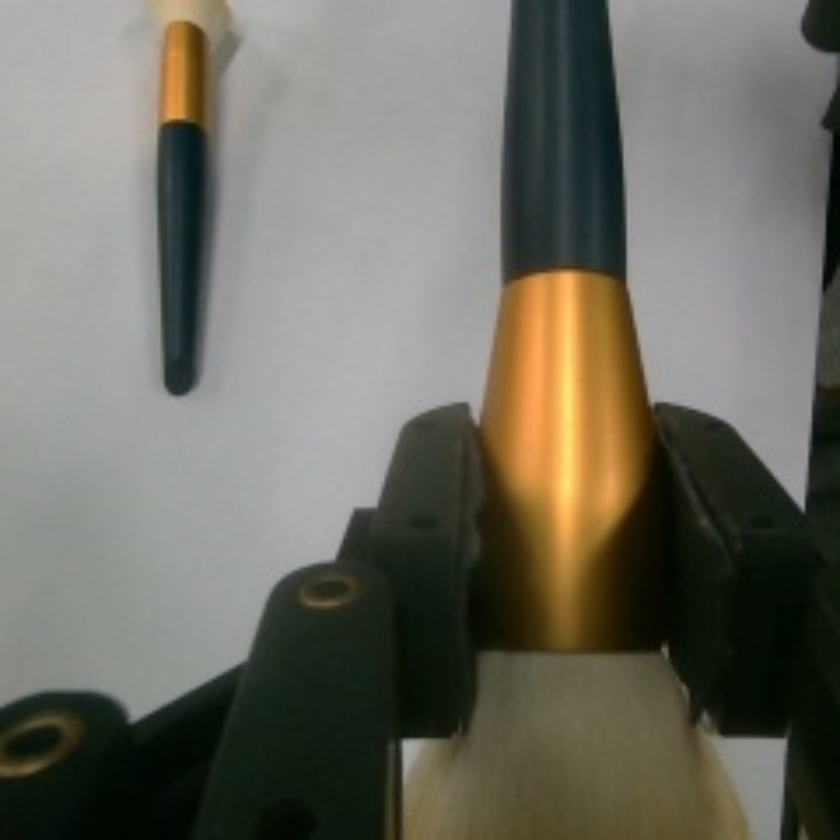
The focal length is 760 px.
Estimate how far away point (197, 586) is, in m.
0.205
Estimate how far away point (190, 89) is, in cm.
26.8
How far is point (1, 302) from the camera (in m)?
0.231
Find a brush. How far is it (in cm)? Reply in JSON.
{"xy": [579, 761], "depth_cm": 7.3}
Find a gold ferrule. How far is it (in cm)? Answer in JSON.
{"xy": [568, 596], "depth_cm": 8.2}
